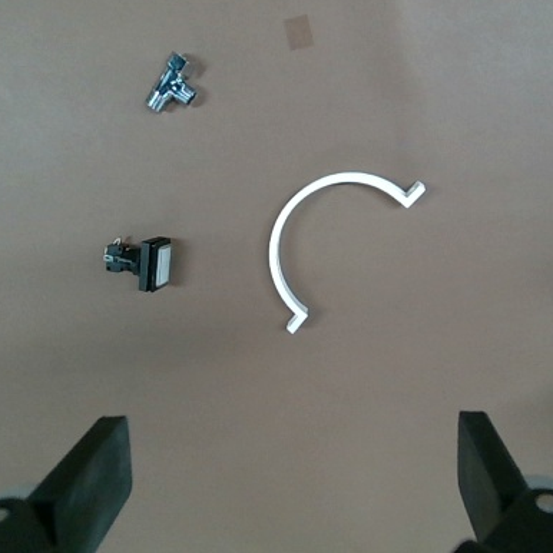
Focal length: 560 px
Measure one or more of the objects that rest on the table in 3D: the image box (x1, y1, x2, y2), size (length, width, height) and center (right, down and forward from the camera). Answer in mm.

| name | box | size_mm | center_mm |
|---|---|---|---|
| black electrical connector | [103, 236, 172, 292] | [65, 48, 31] | [-137, -16, 570] |
| white curved plastic part | [269, 172, 425, 334] | [196, 90, 19] | [49, -45, 550] |

